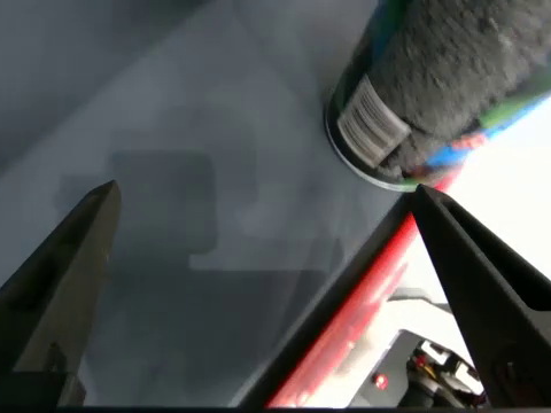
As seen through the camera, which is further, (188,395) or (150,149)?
(150,149)

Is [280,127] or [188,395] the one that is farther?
[280,127]

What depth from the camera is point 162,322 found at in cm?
14.0

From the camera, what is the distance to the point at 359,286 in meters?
0.157

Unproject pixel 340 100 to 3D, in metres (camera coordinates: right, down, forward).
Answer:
(0.027, -0.045, 0.162)

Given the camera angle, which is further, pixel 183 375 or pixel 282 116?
pixel 282 116

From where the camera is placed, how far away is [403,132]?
0.141m

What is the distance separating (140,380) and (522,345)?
0.118 meters

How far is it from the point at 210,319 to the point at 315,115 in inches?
4.04

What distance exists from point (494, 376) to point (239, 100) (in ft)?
0.462

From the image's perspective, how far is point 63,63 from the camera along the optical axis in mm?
171

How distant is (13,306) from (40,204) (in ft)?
0.291

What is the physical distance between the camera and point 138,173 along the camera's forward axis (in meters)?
0.158

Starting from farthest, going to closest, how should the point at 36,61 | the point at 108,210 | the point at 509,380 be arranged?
1. the point at 36,61
2. the point at 108,210
3. the point at 509,380

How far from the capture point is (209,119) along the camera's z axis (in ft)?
0.559

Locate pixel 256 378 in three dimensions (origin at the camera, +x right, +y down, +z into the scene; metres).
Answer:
(-0.007, 0.063, 0.137)

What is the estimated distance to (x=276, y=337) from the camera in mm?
142

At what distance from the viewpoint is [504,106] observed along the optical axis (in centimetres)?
12.0

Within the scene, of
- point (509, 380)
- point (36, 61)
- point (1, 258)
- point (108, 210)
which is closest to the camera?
point (509, 380)

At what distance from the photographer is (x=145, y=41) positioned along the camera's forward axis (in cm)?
18.0

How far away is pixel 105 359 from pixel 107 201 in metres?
0.065

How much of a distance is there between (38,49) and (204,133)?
9.5cm

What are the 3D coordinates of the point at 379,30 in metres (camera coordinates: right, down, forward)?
(0.035, -0.059, 0.130)
